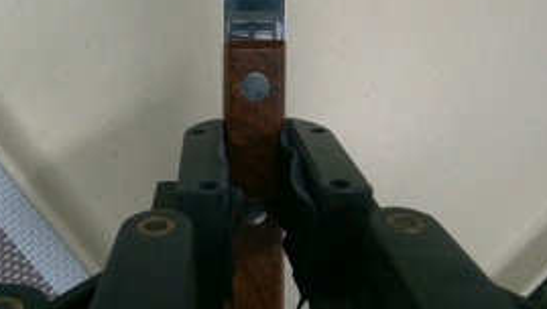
### what is distance of the cream tray at (x=446, y=88) to the camera
Measure in meters. Round it.
~0.16 meters

### If you stretched a string from the spot at (x=505, y=131) straight to the spot at (x=13, y=51), how long would it be (meters)? Round it.
~0.17 meters

